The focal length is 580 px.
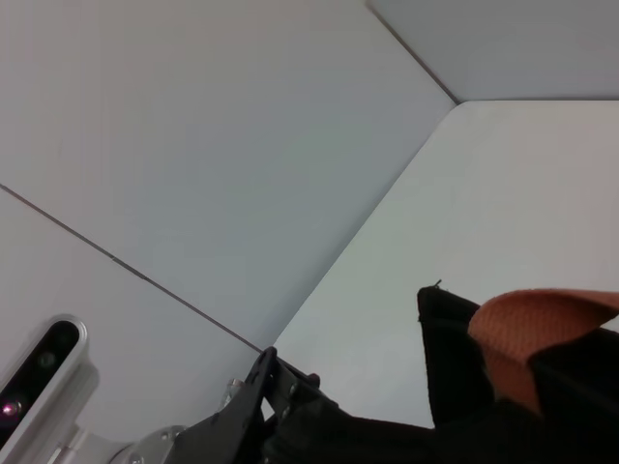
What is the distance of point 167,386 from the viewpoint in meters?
0.716

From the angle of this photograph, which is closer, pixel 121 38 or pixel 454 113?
pixel 121 38

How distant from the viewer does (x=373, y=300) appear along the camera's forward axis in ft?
2.016

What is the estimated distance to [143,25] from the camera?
0.596 m

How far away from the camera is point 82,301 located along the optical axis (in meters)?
0.651

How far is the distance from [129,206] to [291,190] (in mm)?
186

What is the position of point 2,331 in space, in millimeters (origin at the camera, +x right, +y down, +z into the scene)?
(-334, 104, 630)

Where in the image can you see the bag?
(455, 339)

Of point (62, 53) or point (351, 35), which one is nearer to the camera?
point (62, 53)

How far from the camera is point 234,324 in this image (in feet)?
2.373

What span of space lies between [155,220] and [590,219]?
43.9cm

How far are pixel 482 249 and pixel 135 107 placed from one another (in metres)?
0.378

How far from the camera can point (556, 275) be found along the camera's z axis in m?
0.452

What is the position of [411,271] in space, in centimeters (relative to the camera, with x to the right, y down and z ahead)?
(9.7, 3.9, 59.5)

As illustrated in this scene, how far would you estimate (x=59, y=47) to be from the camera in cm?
57.5

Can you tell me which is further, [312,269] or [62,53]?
[312,269]

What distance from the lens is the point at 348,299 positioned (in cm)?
65.2

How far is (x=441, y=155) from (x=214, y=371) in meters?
0.383
